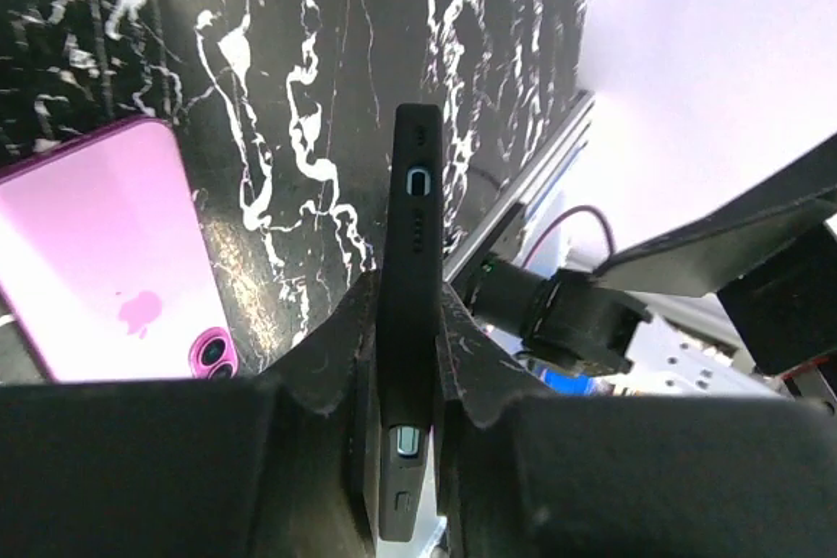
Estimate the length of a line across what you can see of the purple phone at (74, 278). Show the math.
Actual span ≈ 7.2 cm
Endpoints: (5, 298), (202, 241)
Apparent span = sqrt((202 - 5)^2 + (298 - 241)^2) = 205 px
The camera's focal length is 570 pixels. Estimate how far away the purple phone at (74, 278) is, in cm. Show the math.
Distance from the camera = focal length * actual span / apparent span = 570 * 7.2 / 205 = 20.0 cm
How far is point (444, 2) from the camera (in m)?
0.344
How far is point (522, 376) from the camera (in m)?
0.083
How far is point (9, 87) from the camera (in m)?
0.162
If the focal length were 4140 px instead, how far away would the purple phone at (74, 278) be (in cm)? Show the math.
Distance from the camera = focal length * actual span / apparent span = 4140 * 7.2 / 205 = 145.4 cm
